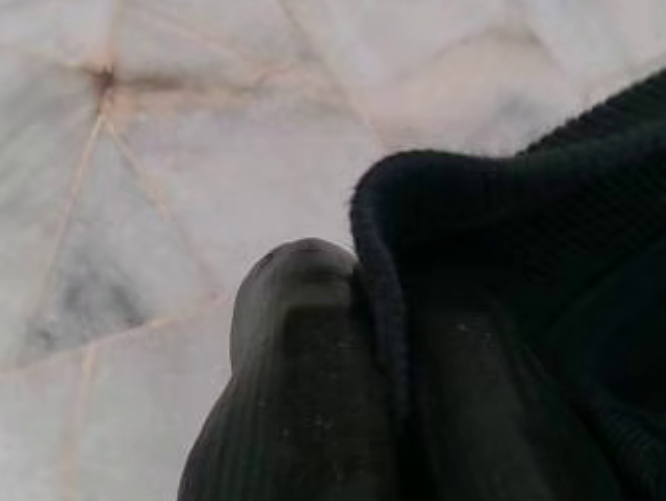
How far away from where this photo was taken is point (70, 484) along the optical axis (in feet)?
2.028

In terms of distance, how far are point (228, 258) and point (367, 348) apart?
2.120 feet

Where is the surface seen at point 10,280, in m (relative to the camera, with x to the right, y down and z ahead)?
(-0.266, 0.025, 0.660)

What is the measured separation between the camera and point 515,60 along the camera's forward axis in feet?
2.791

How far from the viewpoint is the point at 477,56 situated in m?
0.843

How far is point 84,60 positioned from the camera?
74.8 centimetres

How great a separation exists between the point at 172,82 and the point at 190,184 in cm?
10.8

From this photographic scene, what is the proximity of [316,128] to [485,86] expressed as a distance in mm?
191

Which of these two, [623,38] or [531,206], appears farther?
[623,38]

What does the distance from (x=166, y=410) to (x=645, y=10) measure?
2.246 feet

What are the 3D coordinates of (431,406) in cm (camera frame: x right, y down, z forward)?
(0.8, 1.2, 6.3)

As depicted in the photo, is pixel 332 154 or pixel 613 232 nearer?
pixel 613 232

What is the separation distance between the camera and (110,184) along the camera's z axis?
27.77 inches

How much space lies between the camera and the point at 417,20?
2.769 feet

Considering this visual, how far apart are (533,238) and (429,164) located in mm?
16

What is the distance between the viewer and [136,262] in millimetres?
685

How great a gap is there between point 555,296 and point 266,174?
26.10 inches

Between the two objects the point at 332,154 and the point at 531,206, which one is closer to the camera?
the point at 531,206

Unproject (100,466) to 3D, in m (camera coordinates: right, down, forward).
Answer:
(-0.181, 0.168, 0.627)

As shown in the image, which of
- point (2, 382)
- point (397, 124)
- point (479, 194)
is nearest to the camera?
point (479, 194)

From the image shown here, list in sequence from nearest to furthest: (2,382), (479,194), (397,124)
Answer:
(479,194) → (2,382) → (397,124)

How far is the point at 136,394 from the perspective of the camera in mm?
651

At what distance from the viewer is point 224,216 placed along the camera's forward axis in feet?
2.355
